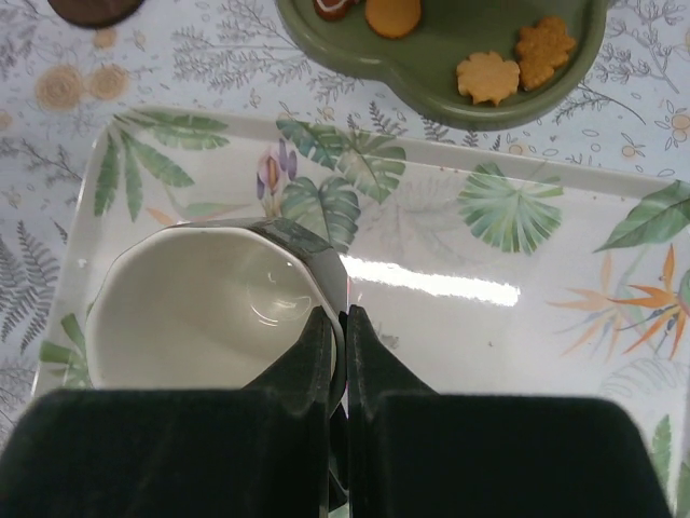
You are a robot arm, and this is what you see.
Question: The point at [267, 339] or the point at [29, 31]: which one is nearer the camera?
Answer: Should be the point at [267, 339].

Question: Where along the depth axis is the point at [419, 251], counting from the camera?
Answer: 29.5 centimetres from the camera.

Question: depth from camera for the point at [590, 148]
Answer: Depth: 29.9 centimetres.

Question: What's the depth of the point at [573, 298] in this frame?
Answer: 28.4 centimetres, roughly.

